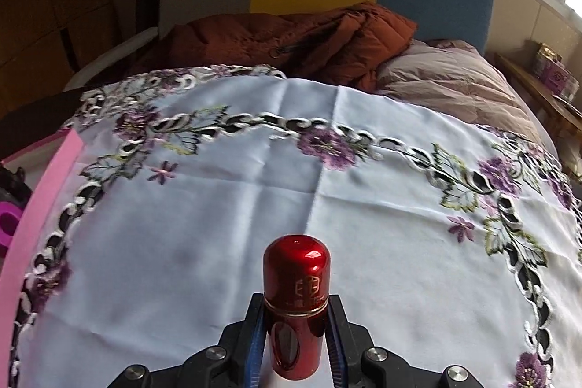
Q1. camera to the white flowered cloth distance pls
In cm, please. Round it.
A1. It's roughly 20 cm from the lens.

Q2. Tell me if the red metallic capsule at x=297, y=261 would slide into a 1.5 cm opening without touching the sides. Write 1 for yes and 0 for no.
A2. 0

